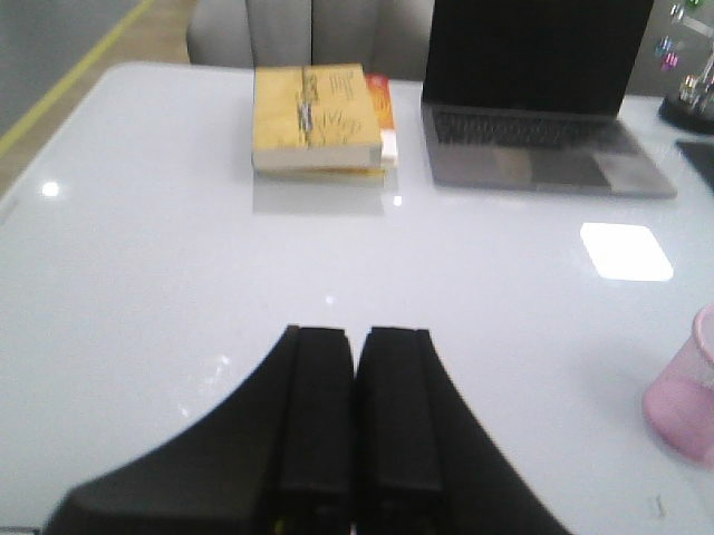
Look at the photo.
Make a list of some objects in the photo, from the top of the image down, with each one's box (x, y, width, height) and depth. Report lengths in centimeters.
- laptop: [422, 0, 254, 197], 80.0 cm
- gray chair: [186, 0, 248, 80], 107.2 cm
- yellow book: [252, 64, 130, 107], 63.3 cm
- black round stand: [659, 95, 55, 39], 83.2 cm
- pink cup: [643, 303, 71, 166], 40.3 cm

